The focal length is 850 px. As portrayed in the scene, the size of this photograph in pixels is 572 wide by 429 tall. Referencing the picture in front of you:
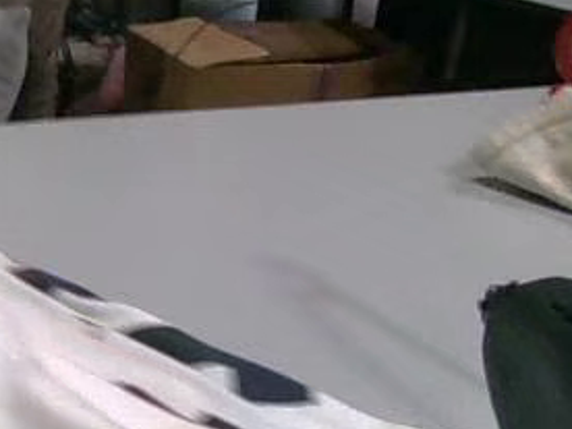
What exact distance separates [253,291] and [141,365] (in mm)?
90

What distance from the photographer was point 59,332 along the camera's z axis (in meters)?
0.269

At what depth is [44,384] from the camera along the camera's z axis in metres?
0.234

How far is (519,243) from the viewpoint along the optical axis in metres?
0.426

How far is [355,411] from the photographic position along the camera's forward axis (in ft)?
0.867

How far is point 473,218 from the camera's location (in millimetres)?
446

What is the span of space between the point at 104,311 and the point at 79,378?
0.166 ft

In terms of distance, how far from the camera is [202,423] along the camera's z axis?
0.779 feet

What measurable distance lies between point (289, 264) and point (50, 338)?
0.429 ft

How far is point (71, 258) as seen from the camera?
346 mm

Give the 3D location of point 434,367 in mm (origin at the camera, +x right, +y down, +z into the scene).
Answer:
(52, 55, 310)

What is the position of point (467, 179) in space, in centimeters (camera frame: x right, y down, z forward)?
(10.1, -1.9, 50.2)

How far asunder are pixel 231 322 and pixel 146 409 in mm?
82

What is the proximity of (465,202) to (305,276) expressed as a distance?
0.461 ft

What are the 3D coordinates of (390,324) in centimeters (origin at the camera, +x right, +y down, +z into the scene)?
(3.9, 4.3, 33.3)

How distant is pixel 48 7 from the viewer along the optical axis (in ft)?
3.740

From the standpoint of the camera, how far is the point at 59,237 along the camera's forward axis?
0.363 meters
